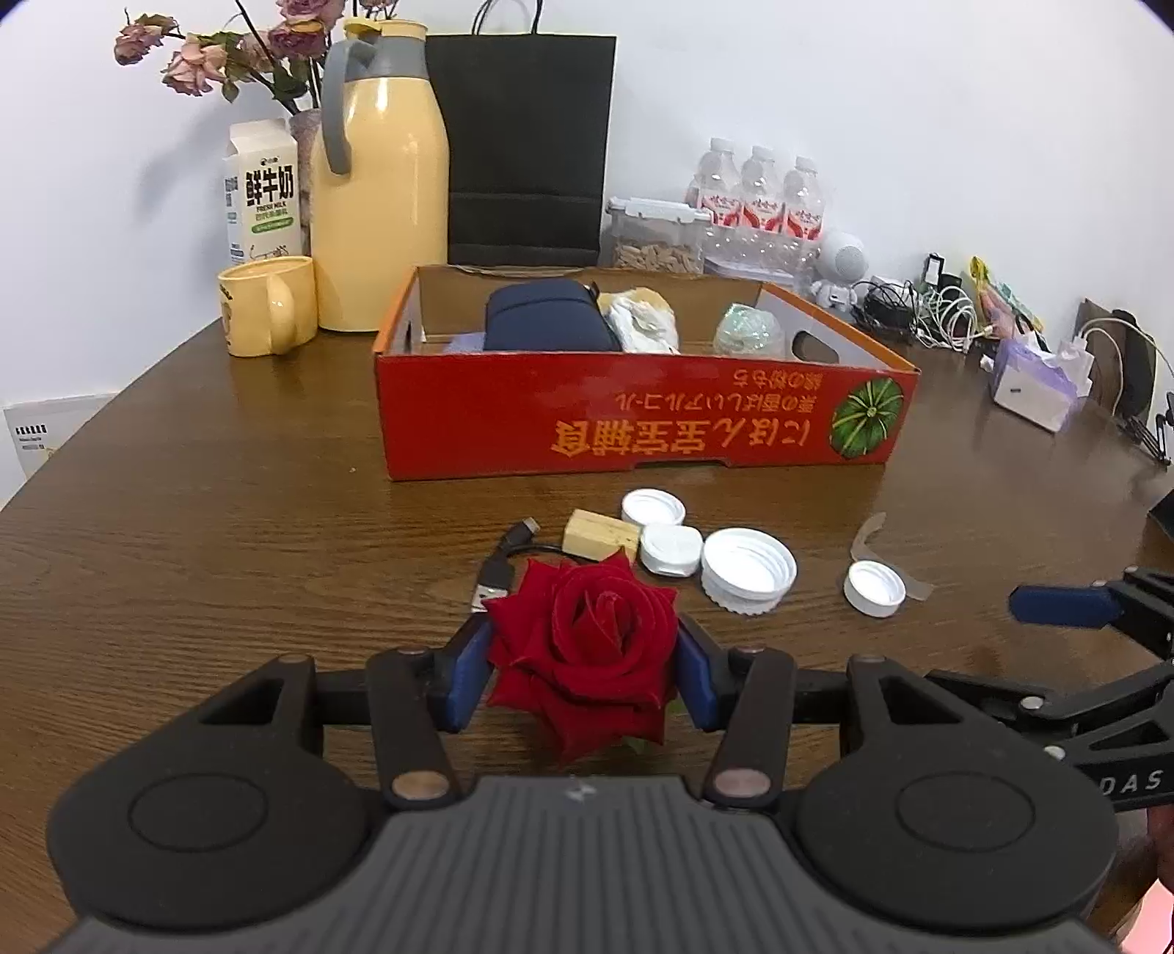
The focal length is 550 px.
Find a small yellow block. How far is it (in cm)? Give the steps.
Location: (593, 534)
Endpoints: (565, 528), (637, 547)
Size in the image = √((637 - 565)² + (547 - 528)²) = 74 px
Actual size ≈ 3.1 cm
Depth = focal length · actual size / size in the image = 550 · 3.1 / 74 = 23.0 cm
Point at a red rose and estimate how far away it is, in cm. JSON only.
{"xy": [585, 641], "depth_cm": 12.8}
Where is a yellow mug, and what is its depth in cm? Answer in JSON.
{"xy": [266, 299], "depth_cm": 39.1}
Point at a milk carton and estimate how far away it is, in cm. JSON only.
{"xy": [263, 150], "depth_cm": 42.3}
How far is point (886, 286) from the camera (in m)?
0.684
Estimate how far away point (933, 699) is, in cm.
7.5
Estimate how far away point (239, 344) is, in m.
0.414
